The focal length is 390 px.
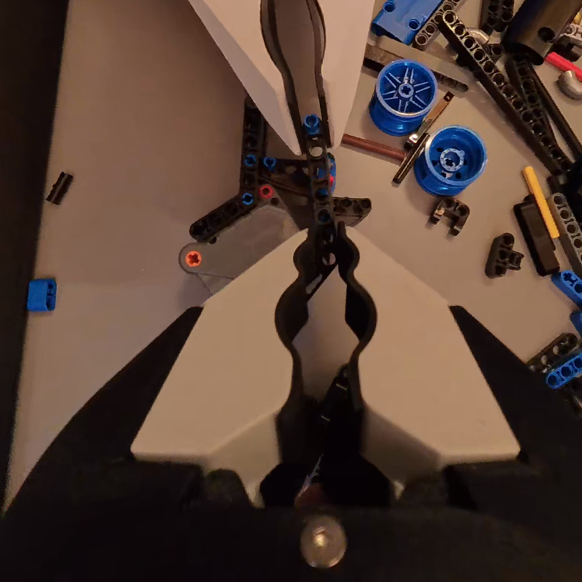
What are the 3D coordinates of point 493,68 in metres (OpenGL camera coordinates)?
(0.105, 0.114, -0.185)

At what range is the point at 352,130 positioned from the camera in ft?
0.660

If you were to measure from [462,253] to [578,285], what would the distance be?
5.9 centimetres

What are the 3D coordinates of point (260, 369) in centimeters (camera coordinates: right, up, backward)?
(-0.5, -1.5, -8.0)

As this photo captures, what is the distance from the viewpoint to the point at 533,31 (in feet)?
0.611

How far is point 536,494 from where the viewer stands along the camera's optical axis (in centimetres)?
5.7

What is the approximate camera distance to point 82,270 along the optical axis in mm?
201

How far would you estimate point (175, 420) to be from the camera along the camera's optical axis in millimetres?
72

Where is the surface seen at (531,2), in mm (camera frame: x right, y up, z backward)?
(131, 156, -190)

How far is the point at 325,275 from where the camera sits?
0.145m

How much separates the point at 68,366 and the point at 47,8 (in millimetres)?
178

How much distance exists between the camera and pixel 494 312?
190mm

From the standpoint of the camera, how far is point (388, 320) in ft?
0.293

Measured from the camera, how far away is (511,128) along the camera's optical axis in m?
0.196

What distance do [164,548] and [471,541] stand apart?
3.8 cm
